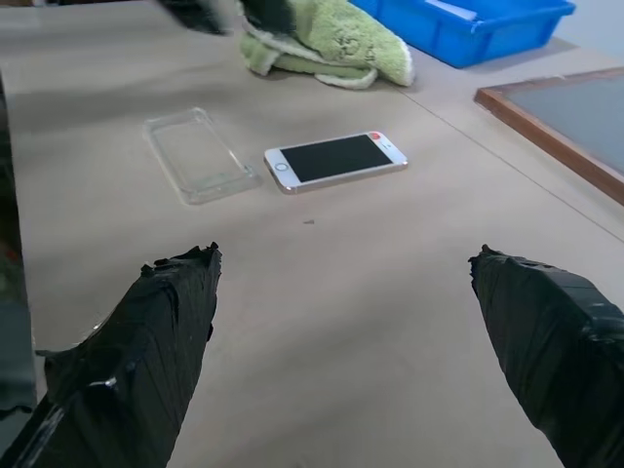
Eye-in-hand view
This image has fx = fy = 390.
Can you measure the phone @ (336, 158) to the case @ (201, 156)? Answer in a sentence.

The distance is about 5 inches.

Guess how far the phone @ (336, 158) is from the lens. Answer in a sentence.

It's 13 inches away.

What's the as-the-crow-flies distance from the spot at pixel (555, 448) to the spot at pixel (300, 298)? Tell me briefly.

Just about 7 inches.

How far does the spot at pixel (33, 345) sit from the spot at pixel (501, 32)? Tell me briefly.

Looks like 24 inches.

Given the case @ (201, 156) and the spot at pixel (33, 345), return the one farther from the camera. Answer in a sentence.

The case @ (201, 156) is the more distant one.

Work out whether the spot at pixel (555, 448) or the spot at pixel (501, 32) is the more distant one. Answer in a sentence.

The spot at pixel (501, 32) lies farther out.

